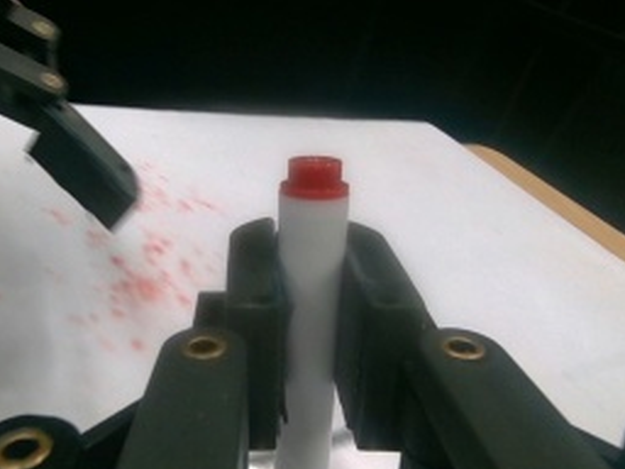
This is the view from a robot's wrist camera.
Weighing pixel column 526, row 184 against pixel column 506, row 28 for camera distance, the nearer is pixel column 526, row 184.
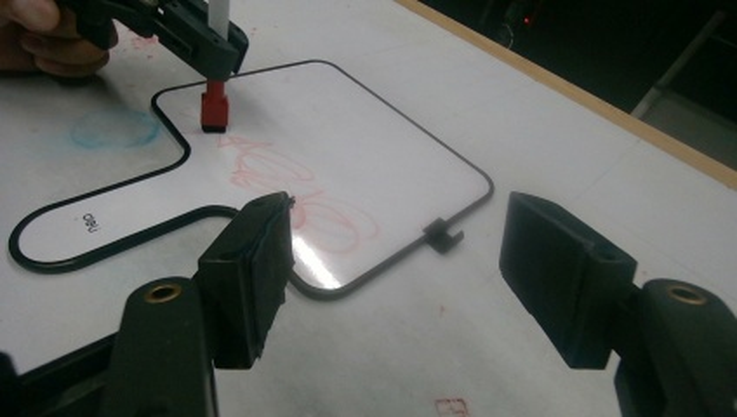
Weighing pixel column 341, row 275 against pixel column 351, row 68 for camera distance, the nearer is pixel column 341, row 275.
